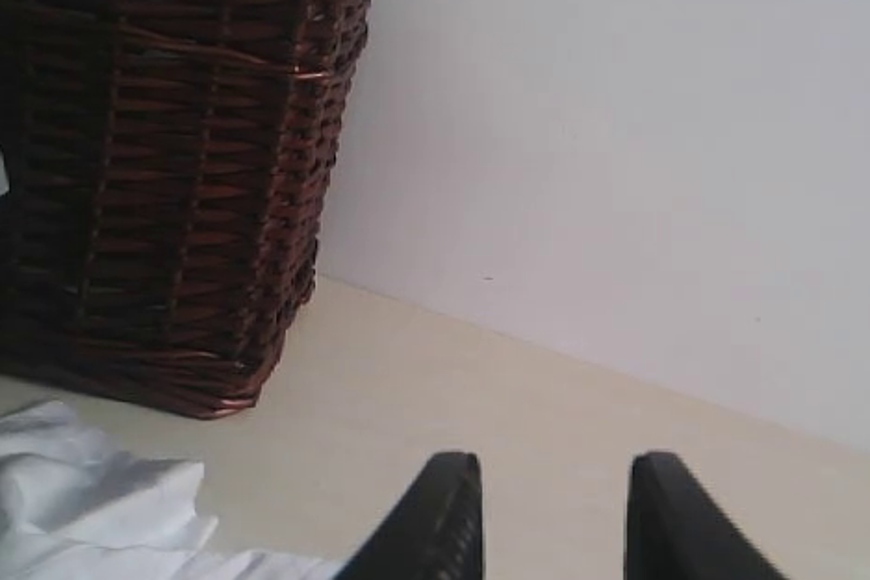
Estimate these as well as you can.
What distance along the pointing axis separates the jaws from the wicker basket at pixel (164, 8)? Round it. 32 cm
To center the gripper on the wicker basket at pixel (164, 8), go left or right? Left
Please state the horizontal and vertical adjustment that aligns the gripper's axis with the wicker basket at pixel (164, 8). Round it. Left 17 cm, up 4 cm
